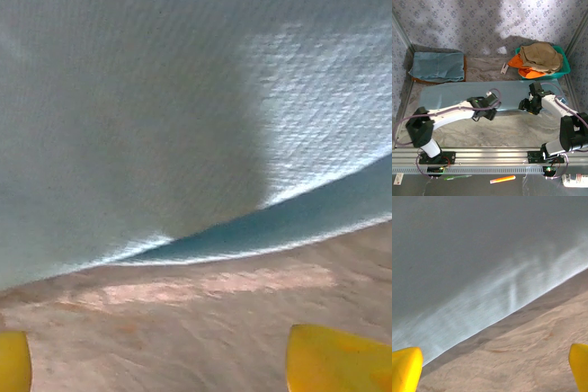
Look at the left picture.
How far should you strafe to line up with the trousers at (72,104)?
From here, 2.5 centimeters to the left.
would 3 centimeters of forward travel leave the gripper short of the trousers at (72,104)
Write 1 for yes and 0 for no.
1
